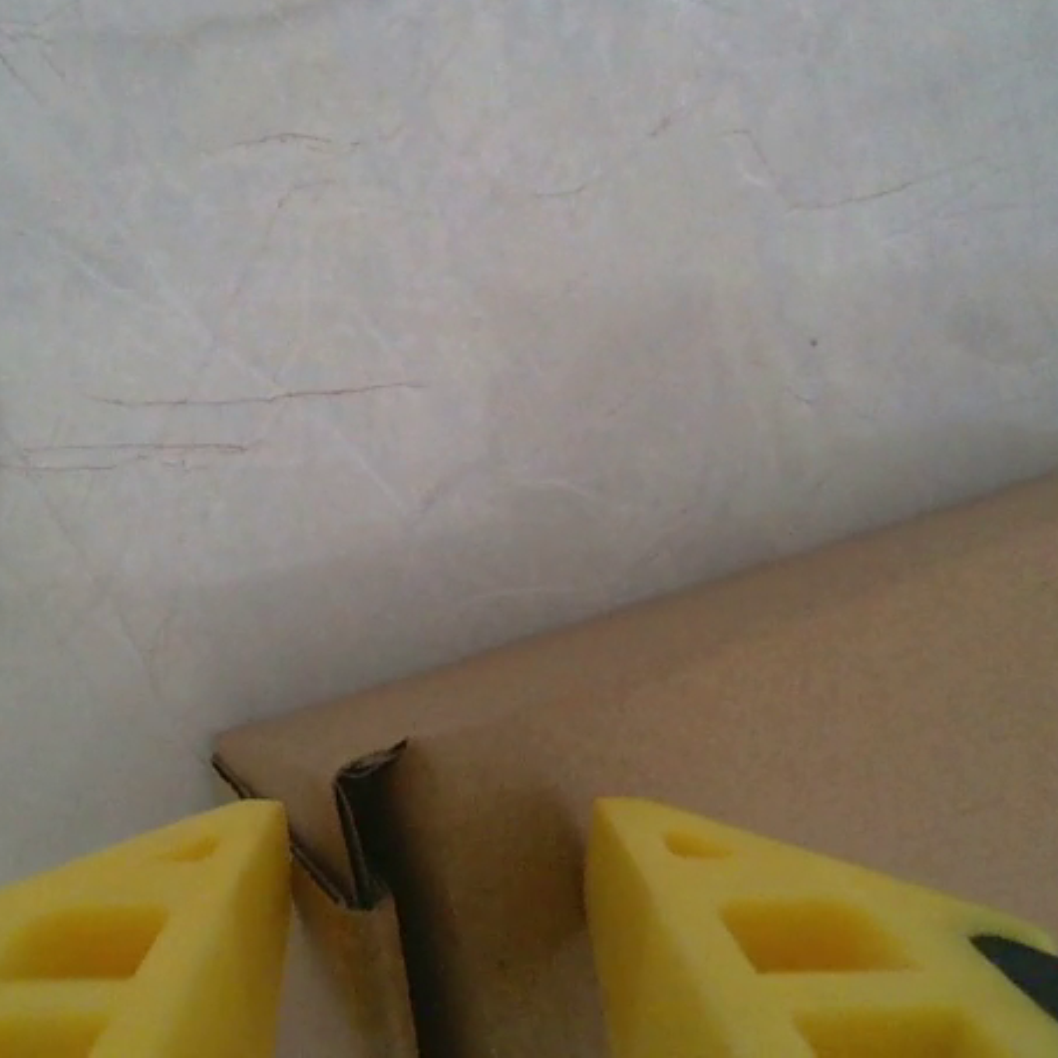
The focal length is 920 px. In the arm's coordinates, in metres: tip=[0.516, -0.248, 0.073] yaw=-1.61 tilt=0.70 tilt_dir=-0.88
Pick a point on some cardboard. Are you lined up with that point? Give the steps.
Cardboard: at (944, 697)
Where the gripper would land if lowered straight down: (438, 847)
Offset right in the image: about 0.083 m
Offset up in the image: about 0.006 m
Image right, in the arm's axes = (cos(yaw), sin(yaw)) = (cos(-1.61), sin(-1.61)) = (-0.039, -0.999)
Image up, in the arm's axes = (-sin(yaw), cos(yaw)) = (0.999, -0.039)
Move = offset right * image right + offset up * image up = 0.083 * (-0.039, -0.999) + 0.006 * (0.999, -0.039) = (0.003, -0.083) m
Target = tip + move = (0.516, -0.248) + (0.003, -0.083) = (0.519, -0.331) m
Length of the move = sqrt(0.003^2 + (-0.083)^2) = 0.083 m
Lined up (within 0.02 m)? 0.083 >= 0.02, so no
